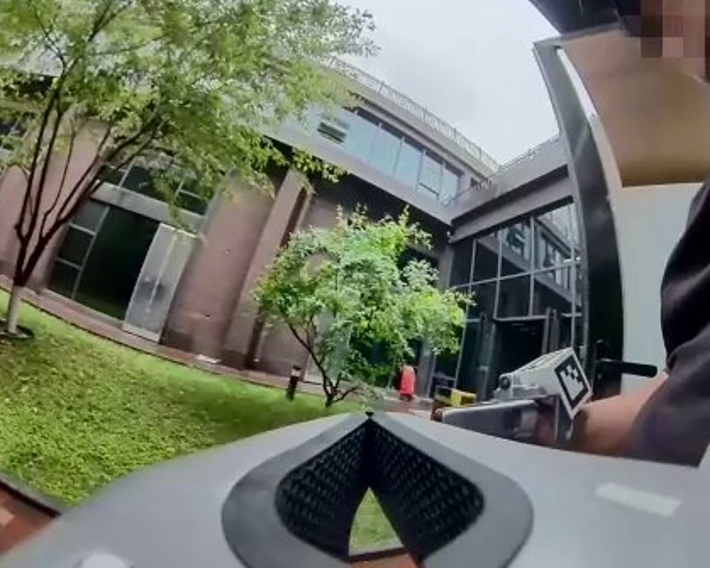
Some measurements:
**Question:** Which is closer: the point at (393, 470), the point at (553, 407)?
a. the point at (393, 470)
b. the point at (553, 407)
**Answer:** a

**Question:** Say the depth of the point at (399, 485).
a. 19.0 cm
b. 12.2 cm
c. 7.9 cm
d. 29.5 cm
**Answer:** c

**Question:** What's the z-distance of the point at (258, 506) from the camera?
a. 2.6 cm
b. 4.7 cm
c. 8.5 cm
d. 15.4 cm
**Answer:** b

